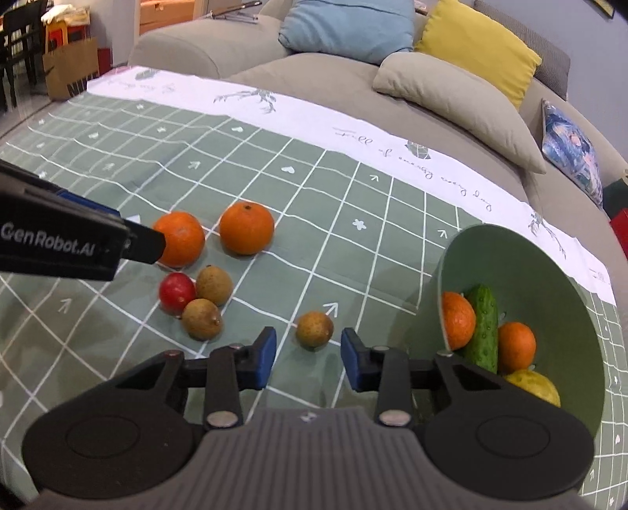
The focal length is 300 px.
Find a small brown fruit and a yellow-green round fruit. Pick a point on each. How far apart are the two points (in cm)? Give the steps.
Small brown fruit: at (201, 319), depth ~ 17.3 cm
Yellow-green round fruit: at (530, 381), depth ~ 15.4 cm
Difference across the image ~ 23.1 cm
Depth difference = 17.3 - 15.4 = 1.9 cm
Total distance = sqrt(difference across the image**2 + depth difference**2) = sqrt(23.1**2 + 1.9**2) = 23.2 cm
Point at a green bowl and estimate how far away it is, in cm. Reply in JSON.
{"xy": [533, 291], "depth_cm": 22.0}
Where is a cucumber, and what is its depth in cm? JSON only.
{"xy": [481, 351], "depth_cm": 18.4}
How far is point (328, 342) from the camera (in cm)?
20.6
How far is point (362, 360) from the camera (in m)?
0.10
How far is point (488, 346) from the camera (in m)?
0.18
